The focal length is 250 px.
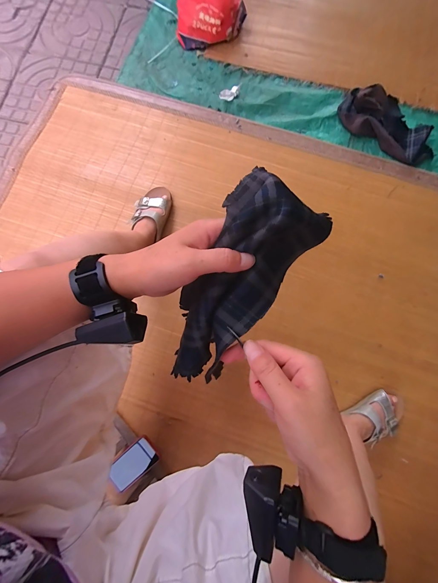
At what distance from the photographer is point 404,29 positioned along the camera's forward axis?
3.478ft

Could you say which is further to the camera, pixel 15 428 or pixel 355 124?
pixel 355 124

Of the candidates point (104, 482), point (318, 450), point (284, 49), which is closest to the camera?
point (318, 450)

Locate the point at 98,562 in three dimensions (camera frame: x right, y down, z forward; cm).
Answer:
(-16.6, 37.4, 34.6)

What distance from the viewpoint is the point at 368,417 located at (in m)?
0.667

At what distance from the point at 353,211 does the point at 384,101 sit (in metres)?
0.436

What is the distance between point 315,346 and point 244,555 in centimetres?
56.7

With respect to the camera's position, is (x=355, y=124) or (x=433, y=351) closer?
(x=433, y=351)

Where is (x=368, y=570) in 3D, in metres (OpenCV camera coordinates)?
(0.106, 0.198, 0.178)

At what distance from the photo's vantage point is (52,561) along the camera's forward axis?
24.2 centimetres

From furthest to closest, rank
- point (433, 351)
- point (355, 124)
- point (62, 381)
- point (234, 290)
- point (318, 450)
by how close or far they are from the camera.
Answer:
point (355, 124), point (433, 351), point (62, 381), point (234, 290), point (318, 450)

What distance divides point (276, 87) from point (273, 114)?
0.120 meters

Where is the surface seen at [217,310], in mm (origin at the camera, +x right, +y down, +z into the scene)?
(-1, 18, 249)

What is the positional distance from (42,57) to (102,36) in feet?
0.825

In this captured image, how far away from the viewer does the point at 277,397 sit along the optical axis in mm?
200

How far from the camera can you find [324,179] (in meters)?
0.867

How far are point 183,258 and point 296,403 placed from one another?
0.147m

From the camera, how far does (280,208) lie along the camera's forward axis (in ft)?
0.701

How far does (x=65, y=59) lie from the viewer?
39.50 inches

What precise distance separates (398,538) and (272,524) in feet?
2.792

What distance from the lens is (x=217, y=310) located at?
0.818 ft

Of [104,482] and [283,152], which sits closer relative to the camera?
[104,482]

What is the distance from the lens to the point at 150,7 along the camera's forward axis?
3.444 feet
